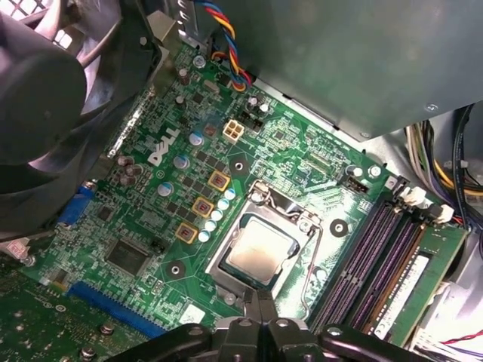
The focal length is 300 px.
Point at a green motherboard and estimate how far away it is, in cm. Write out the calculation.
Position in the image: (143, 243)
Edge pixels: (147, 319), (286, 105)
Size in the image = √((286 − 147)² + (319 − 105)²) = 255 px
Actual size ≈ 16.1 cm
Depth = focal length × actual size ÷ size in the image = 300 × 16.1 ÷ 255 = 18.9 cm
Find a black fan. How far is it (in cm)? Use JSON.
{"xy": [61, 116], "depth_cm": 9.6}
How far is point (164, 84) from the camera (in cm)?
18.0
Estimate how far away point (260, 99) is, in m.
0.191
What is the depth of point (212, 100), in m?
0.190
